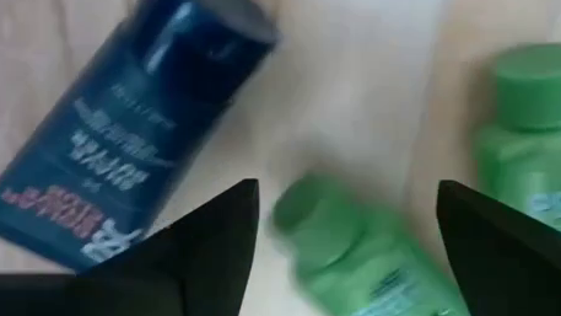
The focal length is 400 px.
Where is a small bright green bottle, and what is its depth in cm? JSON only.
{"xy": [366, 262], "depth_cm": 11.4}
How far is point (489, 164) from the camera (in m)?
0.119
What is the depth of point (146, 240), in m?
0.069
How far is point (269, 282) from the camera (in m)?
0.144
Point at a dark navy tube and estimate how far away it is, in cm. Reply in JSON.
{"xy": [120, 164], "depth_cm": 9.1}
